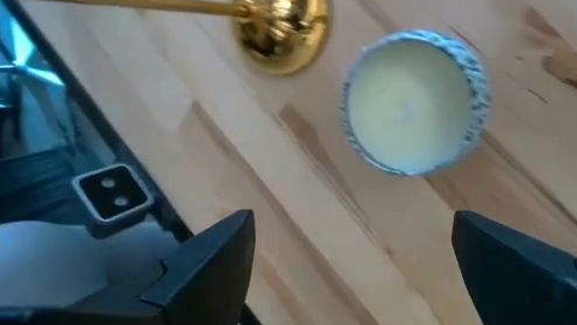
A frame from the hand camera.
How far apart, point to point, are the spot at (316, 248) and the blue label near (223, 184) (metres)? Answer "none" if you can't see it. none
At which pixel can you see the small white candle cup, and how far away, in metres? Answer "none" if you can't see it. (414, 100), 0.159 m
